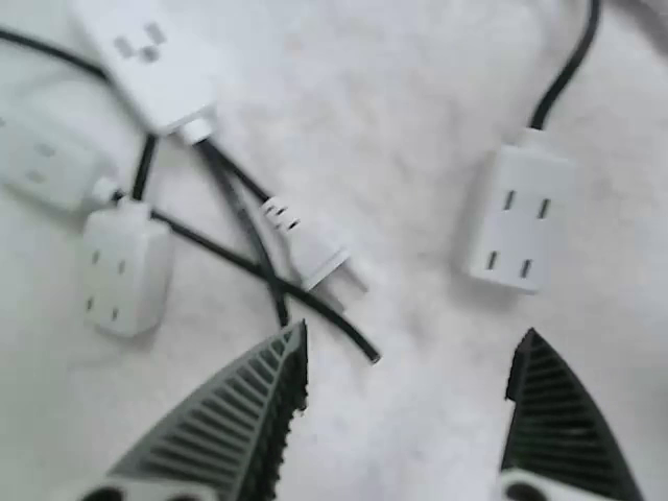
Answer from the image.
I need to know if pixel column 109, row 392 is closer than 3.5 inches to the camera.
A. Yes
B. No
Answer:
B.
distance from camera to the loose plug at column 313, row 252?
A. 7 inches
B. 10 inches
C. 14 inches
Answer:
A.
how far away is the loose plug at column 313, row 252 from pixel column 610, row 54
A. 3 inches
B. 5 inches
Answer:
B.
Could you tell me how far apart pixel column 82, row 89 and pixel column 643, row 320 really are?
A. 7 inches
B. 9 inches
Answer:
B.
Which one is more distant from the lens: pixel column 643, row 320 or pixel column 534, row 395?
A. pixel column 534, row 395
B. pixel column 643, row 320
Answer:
B.
